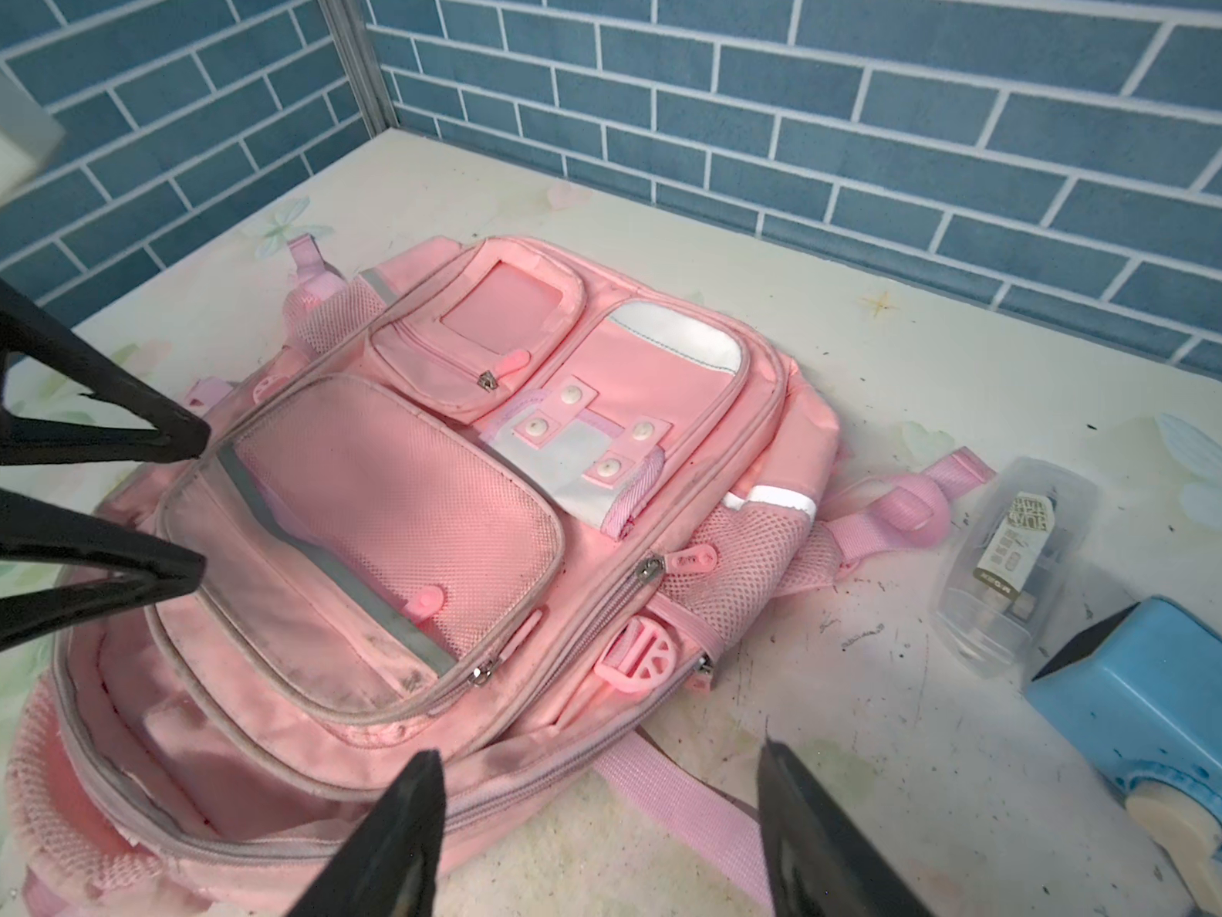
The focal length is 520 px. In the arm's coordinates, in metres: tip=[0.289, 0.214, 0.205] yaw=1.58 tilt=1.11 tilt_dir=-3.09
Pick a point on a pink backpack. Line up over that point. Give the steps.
Pink backpack: pixel (494, 503)
Spot straight below the gripper: (622, 849)
Error right in the picture ~ -0.059 m
Error up in the picture ~ 0.141 m
Picture right, in the arm's axes = (cos(yaw), sin(yaw)) = (cos(1.58), sin(1.58)) = (-0.009, 1.000)
Picture up, in the arm's axes = (-sin(yaw), cos(yaw)) = (-1.000, -0.009)
Move = error right * picture right + error up * picture up = -0.059 * (-0.009, 1.000) + 0.141 * (-1.000, -0.009) = (-0.140, -0.060) m
Target = tip + move = (0.289, 0.214) + (-0.140, -0.060) = (0.149, 0.154) m
Length of the move = sqrt((-0.140)**2 + (-0.060)**2) = 0.152 m
Lined up before moving (within 0.02 m)? 0.152 >= 0.02, so no
